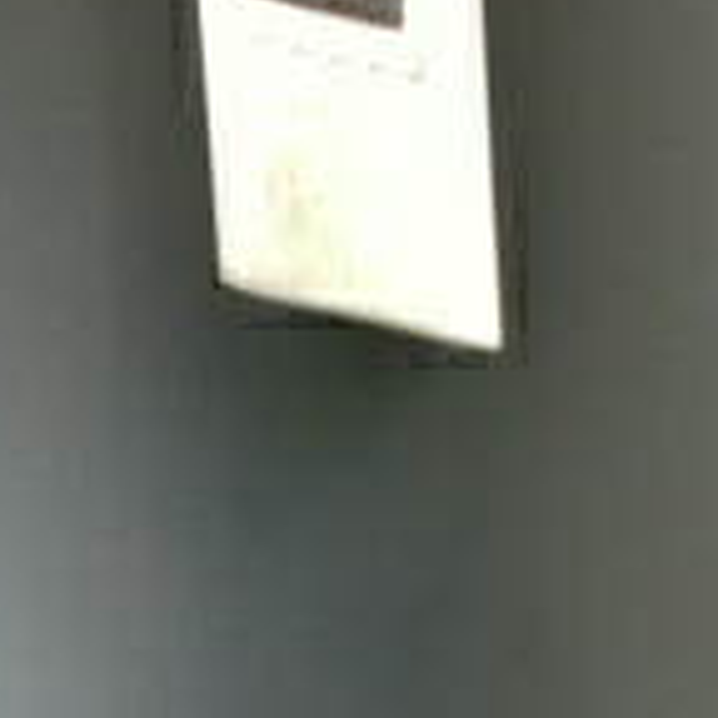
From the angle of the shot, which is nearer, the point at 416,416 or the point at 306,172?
the point at 306,172

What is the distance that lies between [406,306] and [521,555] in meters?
0.048

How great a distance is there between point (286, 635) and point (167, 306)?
0.037 meters

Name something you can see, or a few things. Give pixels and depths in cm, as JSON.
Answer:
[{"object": "tagged white leg", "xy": [361, 112], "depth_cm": 9.7}]

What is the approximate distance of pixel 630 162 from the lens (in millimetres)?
133

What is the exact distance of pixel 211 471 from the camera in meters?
0.133

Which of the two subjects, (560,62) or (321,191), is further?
(560,62)

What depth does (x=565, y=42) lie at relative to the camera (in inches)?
5.23

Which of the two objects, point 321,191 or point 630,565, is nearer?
point 321,191

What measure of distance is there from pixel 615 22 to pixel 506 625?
59 mm

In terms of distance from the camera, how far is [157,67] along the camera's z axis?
5.18 inches

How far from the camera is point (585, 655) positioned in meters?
0.134

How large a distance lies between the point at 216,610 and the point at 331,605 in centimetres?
2.0

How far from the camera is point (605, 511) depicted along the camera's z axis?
134 millimetres

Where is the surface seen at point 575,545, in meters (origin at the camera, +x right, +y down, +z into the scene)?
(0.037, 0.018, 0.134)

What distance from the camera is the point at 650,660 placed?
5.28 inches

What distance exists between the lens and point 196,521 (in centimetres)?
13.3

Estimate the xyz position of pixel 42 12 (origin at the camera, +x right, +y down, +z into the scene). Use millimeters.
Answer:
(-53, -32, 131)
